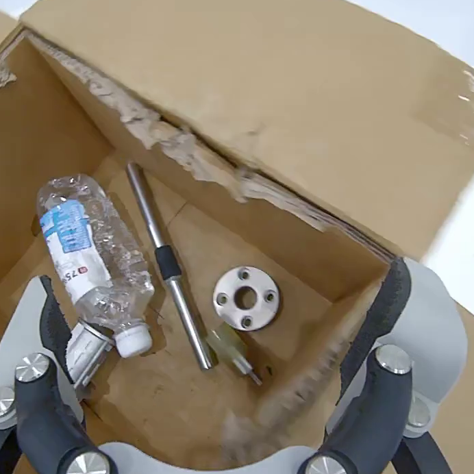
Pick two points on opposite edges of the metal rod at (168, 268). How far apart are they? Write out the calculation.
Actual size: about 21.8 cm
Endpoints: (130, 163), (206, 369)
Size in the image = sqrt((206 - 130)^2 + (369 - 163)^2) = 220 px
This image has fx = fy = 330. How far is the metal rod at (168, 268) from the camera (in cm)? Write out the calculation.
Depth = focal length * actual size / size in the image = 330 * 21.8 / 220 = 32.7 cm
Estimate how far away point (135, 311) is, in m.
0.29
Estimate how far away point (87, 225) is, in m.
0.29
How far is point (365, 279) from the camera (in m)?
0.20
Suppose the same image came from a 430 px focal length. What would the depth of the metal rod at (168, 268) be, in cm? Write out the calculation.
Depth = focal length * actual size / size in the image = 430 * 21.8 / 220 = 42.6 cm
